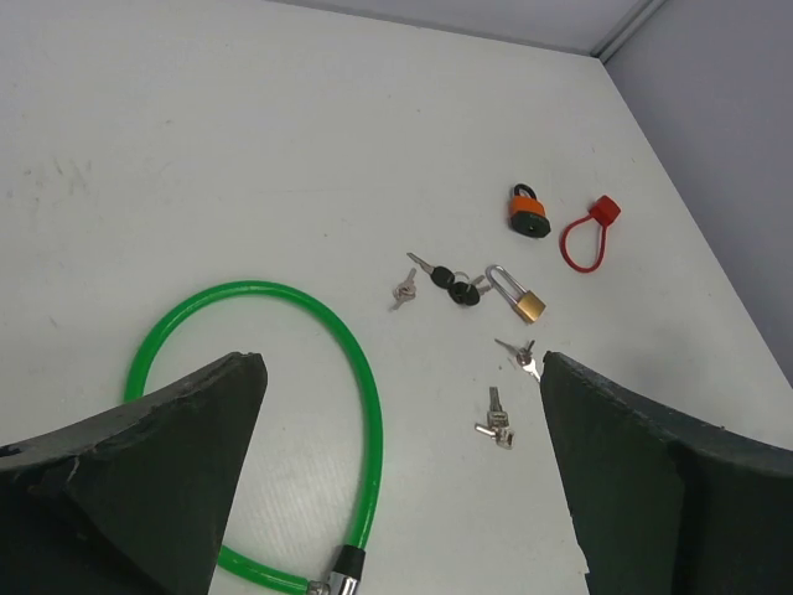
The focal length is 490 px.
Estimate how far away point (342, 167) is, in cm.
49.2
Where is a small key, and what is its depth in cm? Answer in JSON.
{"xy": [441, 275], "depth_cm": 48.5}
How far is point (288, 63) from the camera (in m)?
0.520
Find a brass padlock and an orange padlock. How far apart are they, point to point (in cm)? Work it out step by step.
Brass padlock: at (527, 304), depth ≈ 51.2 cm
Orange padlock: at (529, 222), depth ≈ 55.6 cm
Offset in the image plane ≈ 9.5 cm
Depth offset = 55.6 − 51.2 = 4.4 cm
Straight-line distance = √(offset in the image plane² + depth offset²) = √(9.5² + 4.4²) = 10.5 cm
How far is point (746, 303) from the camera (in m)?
0.757
